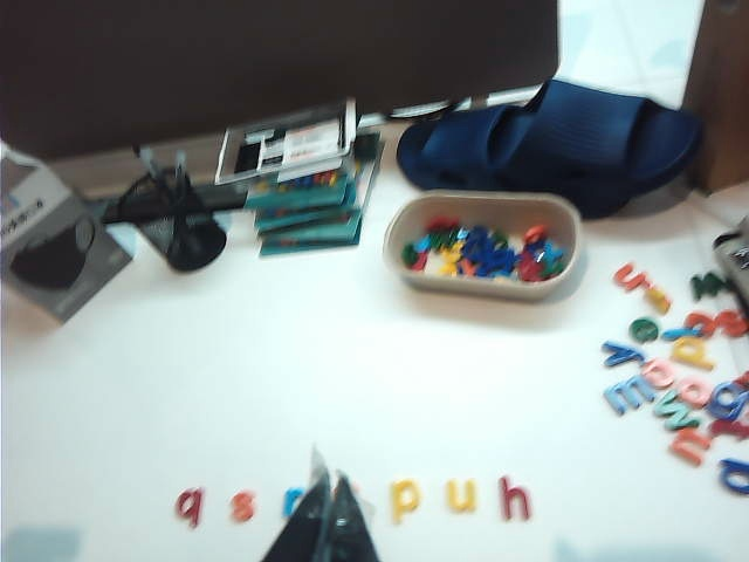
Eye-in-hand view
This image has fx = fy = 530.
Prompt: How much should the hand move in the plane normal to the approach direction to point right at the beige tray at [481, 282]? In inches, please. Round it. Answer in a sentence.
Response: Move 4 inches right and 7 inches down.

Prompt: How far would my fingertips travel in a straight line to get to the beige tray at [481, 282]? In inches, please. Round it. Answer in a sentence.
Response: It measures 16 inches.

